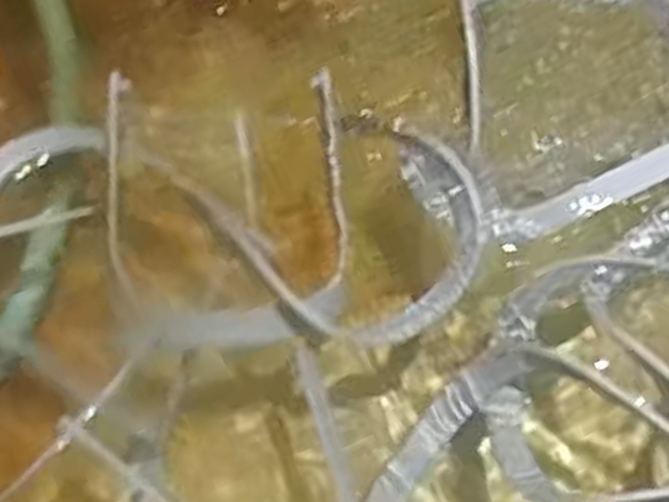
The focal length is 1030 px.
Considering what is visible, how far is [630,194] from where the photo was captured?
0.69 meters

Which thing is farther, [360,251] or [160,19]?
[160,19]

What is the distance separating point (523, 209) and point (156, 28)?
1.037ft

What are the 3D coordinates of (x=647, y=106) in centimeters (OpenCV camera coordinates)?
(22.1, -10.2, 71.9)

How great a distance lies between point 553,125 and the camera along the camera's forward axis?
71.4cm

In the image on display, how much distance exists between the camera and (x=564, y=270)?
0.68 meters

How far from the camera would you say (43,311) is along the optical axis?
2.472 ft

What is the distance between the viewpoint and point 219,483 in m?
0.73

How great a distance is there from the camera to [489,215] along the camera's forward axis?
69.3 cm

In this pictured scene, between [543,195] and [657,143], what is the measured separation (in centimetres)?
9.1

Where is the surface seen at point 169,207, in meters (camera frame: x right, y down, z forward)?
(-0.123, -0.032, 0.787)

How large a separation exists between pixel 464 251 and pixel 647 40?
21.4cm

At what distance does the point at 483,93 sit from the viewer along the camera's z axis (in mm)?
716

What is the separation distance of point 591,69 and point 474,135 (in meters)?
0.11

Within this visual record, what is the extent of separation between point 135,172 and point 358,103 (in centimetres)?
17.7

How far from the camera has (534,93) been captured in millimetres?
726

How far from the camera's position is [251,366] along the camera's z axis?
29.37 inches

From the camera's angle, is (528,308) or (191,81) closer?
(528,308)

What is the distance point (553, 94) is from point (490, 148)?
67 millimetres

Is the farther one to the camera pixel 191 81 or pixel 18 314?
pixel 191 81

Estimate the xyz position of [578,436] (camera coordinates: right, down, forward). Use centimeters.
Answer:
(17.8, 13.6, 74.4)
